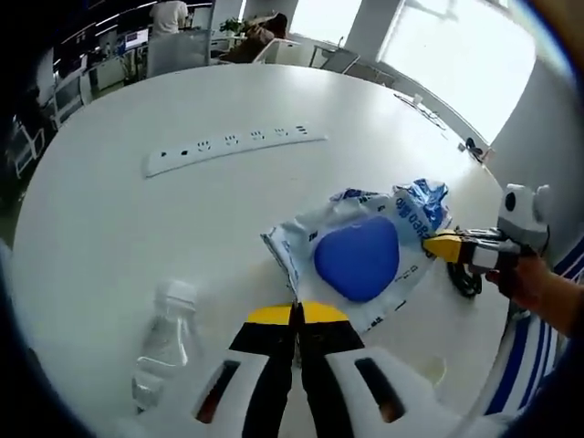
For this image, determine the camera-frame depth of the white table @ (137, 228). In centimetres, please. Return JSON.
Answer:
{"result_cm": 15.2}
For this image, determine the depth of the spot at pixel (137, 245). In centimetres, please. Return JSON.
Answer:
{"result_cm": 14.4}
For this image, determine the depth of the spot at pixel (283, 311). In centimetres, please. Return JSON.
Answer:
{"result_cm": 9.4}
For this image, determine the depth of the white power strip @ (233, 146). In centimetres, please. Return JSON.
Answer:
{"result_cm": 25.3}
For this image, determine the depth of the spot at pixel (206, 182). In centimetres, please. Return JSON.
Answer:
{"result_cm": 20.7}
